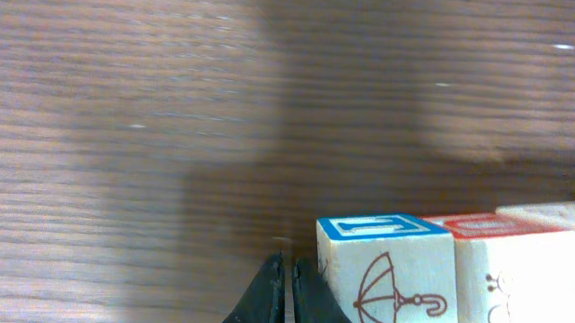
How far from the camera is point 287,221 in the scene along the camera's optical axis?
9.9cm

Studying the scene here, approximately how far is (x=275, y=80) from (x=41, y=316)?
0.108 meters

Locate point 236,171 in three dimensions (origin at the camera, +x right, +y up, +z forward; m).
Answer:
(-0.017, -0.003, 0.099)

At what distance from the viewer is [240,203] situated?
9.9 cm

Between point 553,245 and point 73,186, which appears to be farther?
point 73,186

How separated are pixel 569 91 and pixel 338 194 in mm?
87

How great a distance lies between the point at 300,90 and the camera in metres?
0.100

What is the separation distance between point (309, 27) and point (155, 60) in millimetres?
51

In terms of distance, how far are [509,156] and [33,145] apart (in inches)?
6.21

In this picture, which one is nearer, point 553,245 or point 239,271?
point 553,245

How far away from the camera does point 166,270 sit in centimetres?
9.9

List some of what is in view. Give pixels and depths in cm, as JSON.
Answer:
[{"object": "blue-edged block", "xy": [385, 265], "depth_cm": 7.0}, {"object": "red-topped block", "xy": [511, 265], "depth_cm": 7.2}]

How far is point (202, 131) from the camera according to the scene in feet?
0.324

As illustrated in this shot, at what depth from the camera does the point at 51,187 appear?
0.098 meters

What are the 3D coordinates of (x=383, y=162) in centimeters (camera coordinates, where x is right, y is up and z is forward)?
(3.2, 0.0, 10.0)

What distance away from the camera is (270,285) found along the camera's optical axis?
73 mm

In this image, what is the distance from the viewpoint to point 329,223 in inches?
3.49
